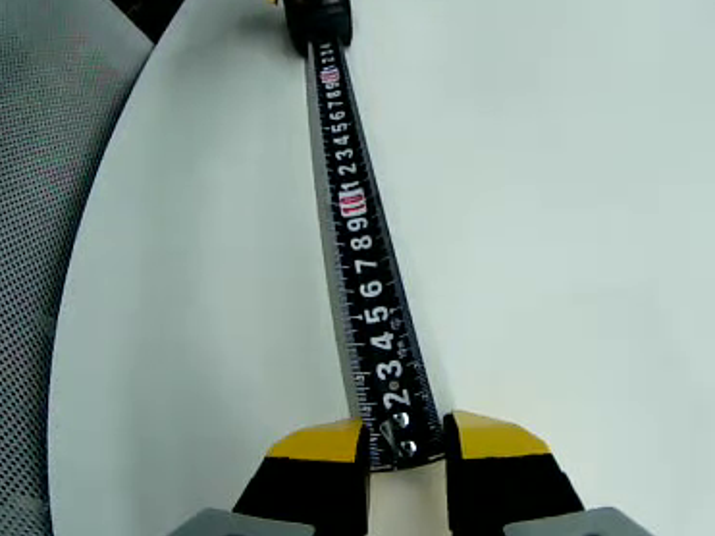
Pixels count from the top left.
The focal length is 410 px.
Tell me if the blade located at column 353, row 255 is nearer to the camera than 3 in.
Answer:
nope
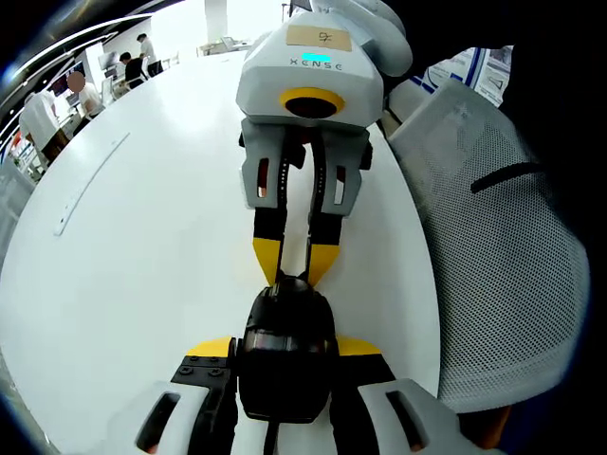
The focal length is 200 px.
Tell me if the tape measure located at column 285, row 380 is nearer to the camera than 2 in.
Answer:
nope
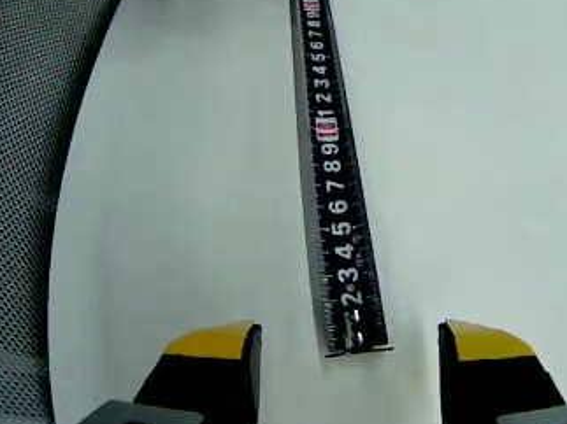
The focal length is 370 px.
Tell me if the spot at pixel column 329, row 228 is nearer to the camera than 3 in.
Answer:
nope
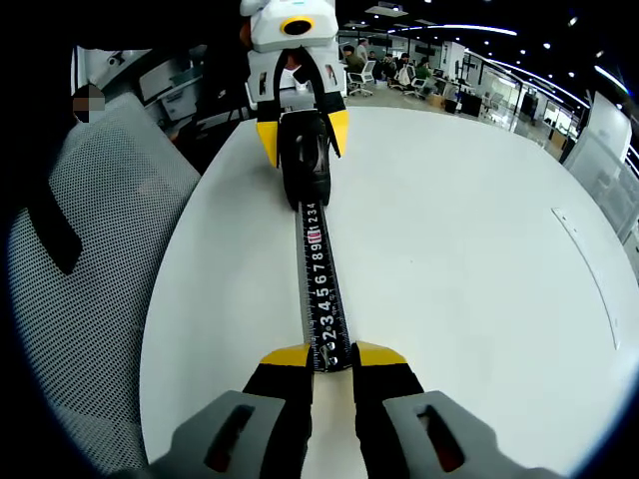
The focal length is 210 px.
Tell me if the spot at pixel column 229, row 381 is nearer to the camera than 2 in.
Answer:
nope
